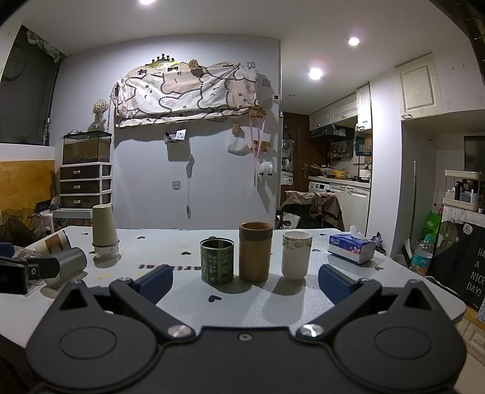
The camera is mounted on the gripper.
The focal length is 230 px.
**Question:** Suppose the image is mirrored across its vertical midline. Is the blue tissue box at (x=352, y=247) then left or right of centre?
**Answer:** left

**Question:** If a cover slid in from the right edge of the image, would the steel cup at (x=68, y=267) be hidden before or after the jacket at (x=330, y=203)?
**Answer:** after

**Question:** If a cursor moved straight across the picture from left to right, would it pass the jacket at (x=330, y=203) before the steel cup at (x=68, y=267)?
**Answer:** no

**Question:** If someone said the jacket at (x=330, y=203) is nearer the camera than the steel cup at (x=68, y=267), would they be right or wrong?
**Answer:** wrong

**Question:** If I push the blue tissue box at (x=352, y=247) from its left side, will it move away from the centre or toward the centre of the photo?
**Answer:** away from the centre

**Question:** Suppose the wrist-camera picture is spun 180 degrees. Of the steel cup at (x=68, y=267) or the jacket at (x=330, y=203), which ends up closer to the image's top?
**Answer:** the steel cup

